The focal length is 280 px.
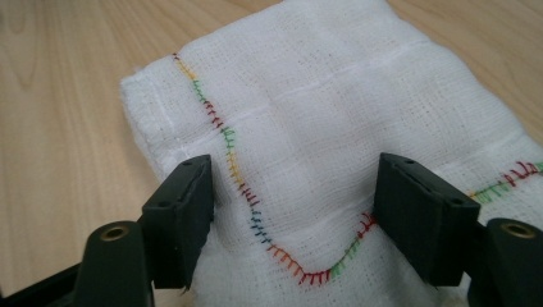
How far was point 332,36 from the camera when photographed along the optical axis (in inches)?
5.44

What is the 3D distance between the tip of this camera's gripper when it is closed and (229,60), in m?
0.06

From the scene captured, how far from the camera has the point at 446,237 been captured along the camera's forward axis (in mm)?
66

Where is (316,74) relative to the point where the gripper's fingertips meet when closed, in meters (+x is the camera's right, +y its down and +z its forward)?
(0.011, -0.043, 0.009)

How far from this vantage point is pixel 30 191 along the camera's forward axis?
115mm

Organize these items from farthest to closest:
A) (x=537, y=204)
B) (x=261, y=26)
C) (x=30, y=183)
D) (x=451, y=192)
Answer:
(x=261, y=26)
(x=30, y=183)
(x=537, y=204)
(x=451, y=192)

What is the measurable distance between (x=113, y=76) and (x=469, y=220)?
0.537ft

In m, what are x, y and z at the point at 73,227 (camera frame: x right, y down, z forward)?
(-0.076, 0.028, 0.107)

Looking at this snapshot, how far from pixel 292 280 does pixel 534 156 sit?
0.319 ft

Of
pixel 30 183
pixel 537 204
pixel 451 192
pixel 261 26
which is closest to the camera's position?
pixel 451 192

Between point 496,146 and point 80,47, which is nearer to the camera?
point 496,146

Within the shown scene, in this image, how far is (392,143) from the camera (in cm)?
10.1

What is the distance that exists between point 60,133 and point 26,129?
17 mm

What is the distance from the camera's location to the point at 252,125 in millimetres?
104

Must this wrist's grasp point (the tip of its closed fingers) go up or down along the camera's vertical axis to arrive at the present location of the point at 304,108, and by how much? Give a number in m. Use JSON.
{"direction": "up", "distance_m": 0.026}

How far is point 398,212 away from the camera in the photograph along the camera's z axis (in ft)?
0.27

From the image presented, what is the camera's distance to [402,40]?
0.14 m

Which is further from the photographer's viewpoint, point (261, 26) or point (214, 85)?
point (261, 26)

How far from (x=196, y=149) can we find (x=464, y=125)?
9.9cm

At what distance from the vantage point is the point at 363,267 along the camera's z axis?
0.08m

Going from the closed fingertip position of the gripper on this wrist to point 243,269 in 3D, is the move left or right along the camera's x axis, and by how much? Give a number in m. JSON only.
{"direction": "left", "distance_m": 0.017}

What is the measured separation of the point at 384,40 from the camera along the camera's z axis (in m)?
0.14

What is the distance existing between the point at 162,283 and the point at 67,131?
0.337 ft

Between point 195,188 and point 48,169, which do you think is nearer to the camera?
point 195,188

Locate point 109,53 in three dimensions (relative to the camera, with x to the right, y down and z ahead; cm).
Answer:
(-9.0, -5.7, 15.5)

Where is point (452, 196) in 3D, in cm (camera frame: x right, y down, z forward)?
(4.4, 1.0, 6.7)

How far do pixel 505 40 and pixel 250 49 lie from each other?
147 millimetres
